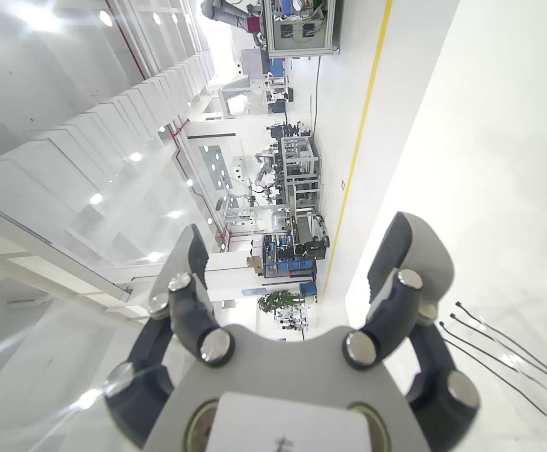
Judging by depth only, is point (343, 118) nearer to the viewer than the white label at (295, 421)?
No
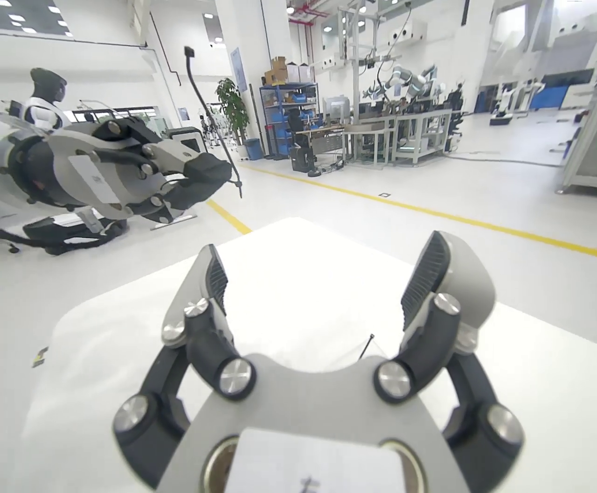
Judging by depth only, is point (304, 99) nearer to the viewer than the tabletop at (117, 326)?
No
